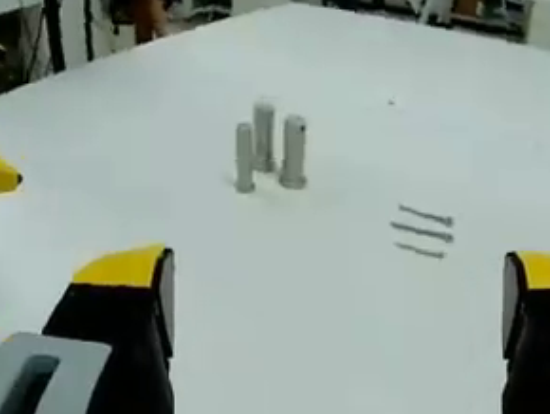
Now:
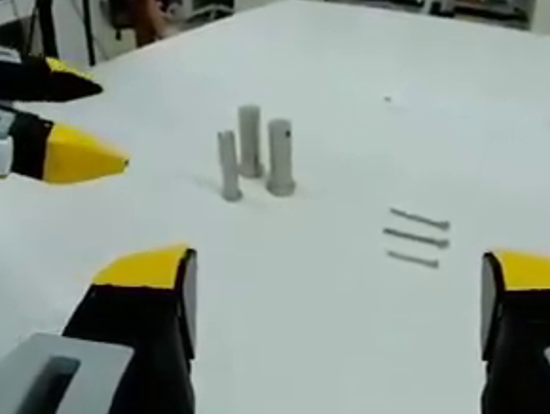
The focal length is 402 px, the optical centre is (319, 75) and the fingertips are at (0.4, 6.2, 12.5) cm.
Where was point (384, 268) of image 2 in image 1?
[393, 262]
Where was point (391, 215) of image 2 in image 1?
[399, 211]
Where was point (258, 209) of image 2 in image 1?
[271, 202]
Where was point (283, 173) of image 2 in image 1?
[295, 168]
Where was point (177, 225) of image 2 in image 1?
[189, 215]
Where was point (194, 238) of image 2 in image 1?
[199, 230]
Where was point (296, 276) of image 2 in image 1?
[311, 263]
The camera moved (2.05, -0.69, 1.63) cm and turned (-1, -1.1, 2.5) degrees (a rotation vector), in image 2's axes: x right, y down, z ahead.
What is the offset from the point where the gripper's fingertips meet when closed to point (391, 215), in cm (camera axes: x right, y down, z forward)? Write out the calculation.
In image 1: (399, 211)
Lens distortion: small
Without the rotation = (399, 211) rotated by (1, 1.1, -2.5) degrees = (412, 200)
Shift in x = 412 − 391 = 21 px
Pixels from centre = 412 − 319 = 93 px
Depth = (focal length × move right − pixels from centre × move ahead) ÷ shift = (402 × 2.05 − 93 × 1.63) ÷ 21 = (824.1 − 151.59) ÷ 21 = 672.51 ÷ 21 = 32.0 cm
Right of the camera ≈ 6.0 cm
Down from the camera ≈ 11.8 cm
Offset = (right, down, depth) − fingertips = (6.0, 11.8, 32.0) − (0.4, 6.2, 12.5) = (5.6, 5.6, 19.5) cm
Between the fingers? no
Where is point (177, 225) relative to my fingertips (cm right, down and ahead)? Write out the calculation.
In image 1: (189, 215)
Lens distortion: too large to triangulate
Depth ≈ 29.0 cm
Right of the camera ≈ -11.3 cm
Down from the camera ≈ 11.9 cm
Offset = (right, down, depth) − fingertips = (-11.3, 11.9, 29.0) − (0.4, 6.2, 12.5) = (-11.7, 5.7, 16.5) cm
Between the fingers? no
